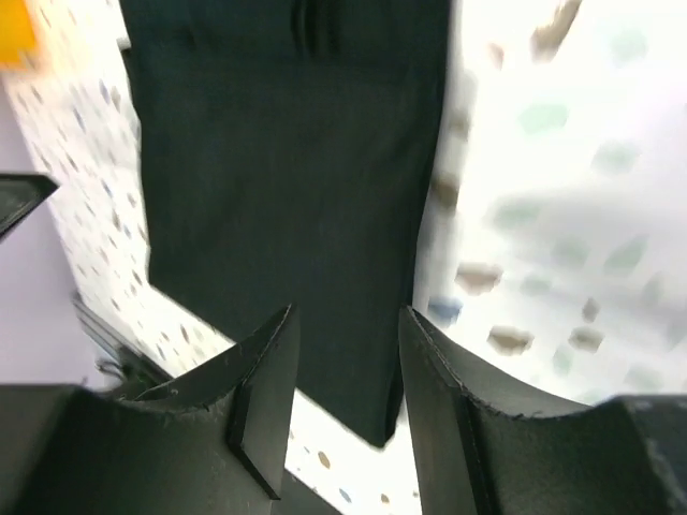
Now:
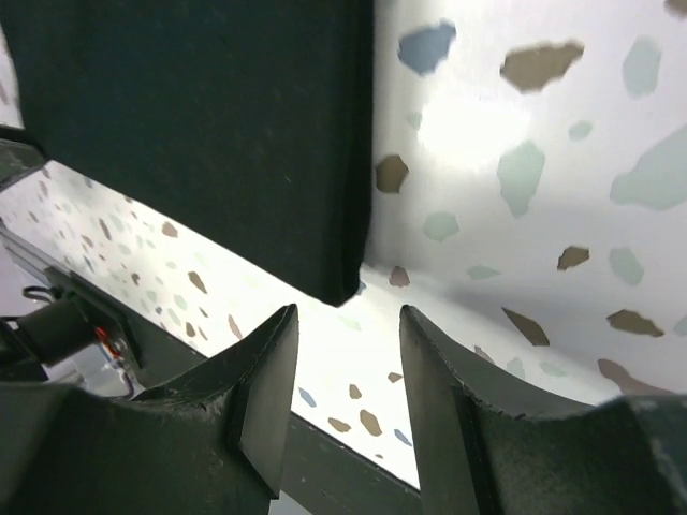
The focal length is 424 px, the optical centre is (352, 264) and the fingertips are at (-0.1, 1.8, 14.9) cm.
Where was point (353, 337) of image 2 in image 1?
[386, 461]
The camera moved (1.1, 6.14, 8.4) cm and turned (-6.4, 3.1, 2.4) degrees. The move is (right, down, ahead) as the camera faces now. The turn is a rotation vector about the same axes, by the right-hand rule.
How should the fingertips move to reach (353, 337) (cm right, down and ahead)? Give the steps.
In image 1: (386, 461)
Lens distortion: small
Without the rotation = (386, 461) rotated by (6.4, -3.1, -2.4) degrees = (369, 404)
Parallax in y = 404 - 337 = 67 px
Pixels from centre = 404 - 264 = 140 px
Depth = (focal length * move down - pixels from centre * move ahead) / parallax = (424 * 6.14 - 140 * 8.4) / 67 = (2603.36 - 1176) / 67 = 1427.36 / 67 = 21.3 cm
Right of the camera = (x - centre x) * depth / focal length = (353 - 352) * 21.3 / 424 = 0.1 cm
Down from the camera = (y - centre y) * depth / focal length = (337 - 264) * 21.3 / 424 = 3.7 cm
From the fingertips = (right, down, depth) - fingertips = (0.1, 3.7, 21.3) - (-0.1, 1.8, 14.9) = (0.2, 1.9, 6.4) cm
Between the fingers? no
